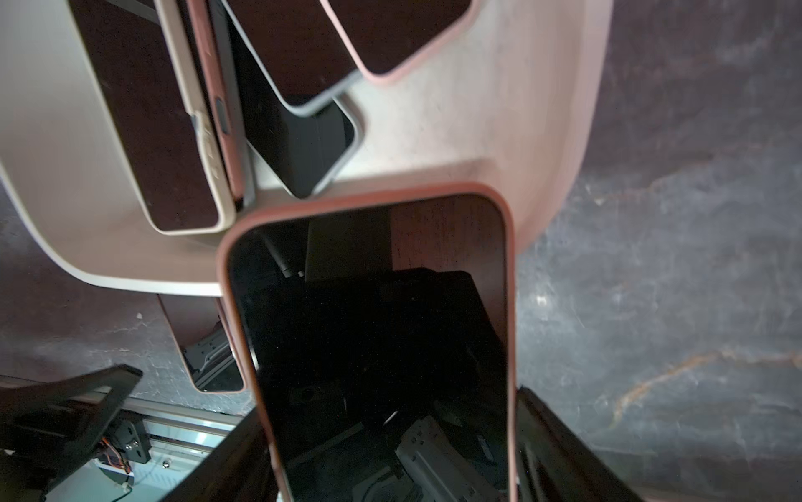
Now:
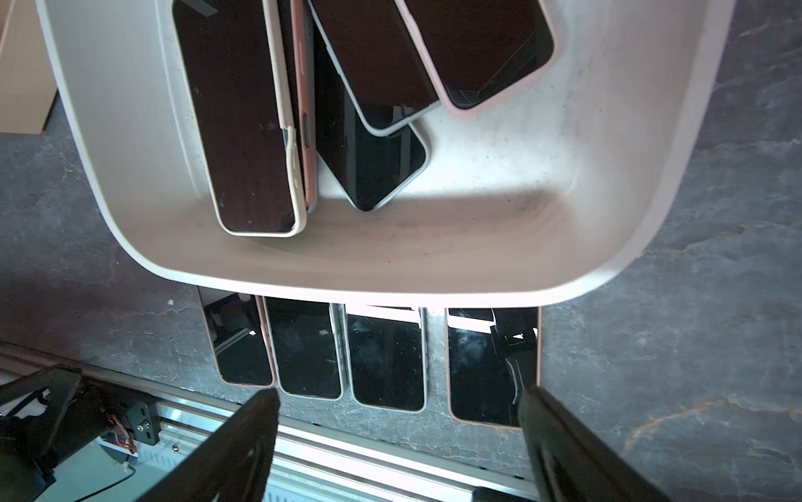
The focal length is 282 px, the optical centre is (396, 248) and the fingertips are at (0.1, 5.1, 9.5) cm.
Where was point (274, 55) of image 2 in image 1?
[170, 34]
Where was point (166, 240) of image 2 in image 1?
[101, 247]
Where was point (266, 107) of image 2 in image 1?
[173, 94]
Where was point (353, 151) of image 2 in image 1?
[284, 137]
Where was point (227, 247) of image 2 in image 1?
[165, 249]
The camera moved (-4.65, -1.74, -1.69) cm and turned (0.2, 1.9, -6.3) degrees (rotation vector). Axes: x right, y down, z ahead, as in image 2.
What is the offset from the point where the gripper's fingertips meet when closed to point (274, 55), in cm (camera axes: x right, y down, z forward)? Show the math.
Same point in image 1: (170, 34)
Lens distortion: small
Corrected for the turn = (170, 34) rotated by (-0.2, -1.9, 6.3) degrees = (181, 5)
Disparity in x = 181 - 274 = -93 px
Pixels from centre = 181 - 396 = -215 px
Depth = (focal length · move right - pixels from centre · move ahead) / disparity = (282 · (-4.65) - (-215) · (-1.69)) / (-93) = (-1311.3 - 363.35) / (-93) = -1674.65 / (-93) = 18.0 cm
Right of the camera ≈ -7.8 cm
Down from the camera ≈ -11.5 cm
From the fingertips = (right, down, depth) - fingertips = (-7.8, -11.5, 18.0) - (0.1, 5.1, 9.5) = (-7.9, -16.6, 8.5) cm
Between the fingers? no
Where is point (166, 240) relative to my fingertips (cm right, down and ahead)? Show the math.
Same point in image 1: (101, 247)
Lens distortion: small
Corrected for the turn = (101, 247) rotated by (-0.2, -1.9, 6.3) degrees = (83, 214)
Disparity in x = 83 - 166 = -83 px
Pixels from centre = 83 - 396 = -313 px
Depth = (focal length · move right - pixels from centre · move ahead) / disparity = (282 · (-4.65) - (-313) · (-1.69)) / (-83) = (-1311.3 - 528.97) / (-83) = -1840.27 / (-83) = 22.2 cm
Right of the camera = (x - centre x) · depth / focal length = (166 - 396) · 22.2 / 282 = -18.1 cm
Down from the camera = (y - centre y) · depth / focal length = (240 - 248) · 22.2 / 282 = -0.6 cm
From the fingertips = (right, down, depth) - fingertips = (-18.1, -0.6, 22.2) - (0.1, 5.1, 9.5) = (-18.2, -5.7, 12.7) cm
Between the fingers? no
